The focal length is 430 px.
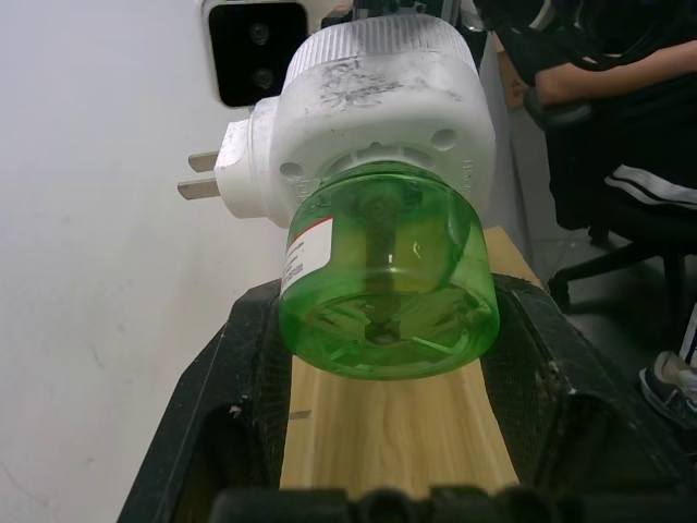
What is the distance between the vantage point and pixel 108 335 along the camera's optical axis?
32.2 centimetres

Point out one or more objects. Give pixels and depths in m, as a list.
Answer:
- bottle (383, 270): 0.069 m

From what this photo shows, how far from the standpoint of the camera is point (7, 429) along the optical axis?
0.23m

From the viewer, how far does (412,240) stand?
73 mm

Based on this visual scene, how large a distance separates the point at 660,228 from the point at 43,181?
1019 millimetres

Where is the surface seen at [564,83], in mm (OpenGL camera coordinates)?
(415, 340, -818)

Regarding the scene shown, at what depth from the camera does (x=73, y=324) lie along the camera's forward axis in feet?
0.97

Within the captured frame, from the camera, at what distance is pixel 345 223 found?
0.08 m

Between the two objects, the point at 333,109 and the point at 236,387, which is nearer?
the point at 236,387

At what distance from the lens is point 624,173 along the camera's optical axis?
87.4cm

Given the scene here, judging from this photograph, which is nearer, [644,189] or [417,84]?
[417,84]

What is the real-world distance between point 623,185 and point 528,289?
968 mm

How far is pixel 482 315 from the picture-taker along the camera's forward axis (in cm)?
7.4

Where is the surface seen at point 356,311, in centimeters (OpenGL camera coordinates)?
(0.1, -0.9, -7.5)

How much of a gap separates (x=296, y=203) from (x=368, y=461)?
1.017 feet

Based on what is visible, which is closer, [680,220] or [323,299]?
[323,299]

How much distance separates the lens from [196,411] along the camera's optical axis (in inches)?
2.40

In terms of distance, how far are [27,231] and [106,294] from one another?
0.07 m
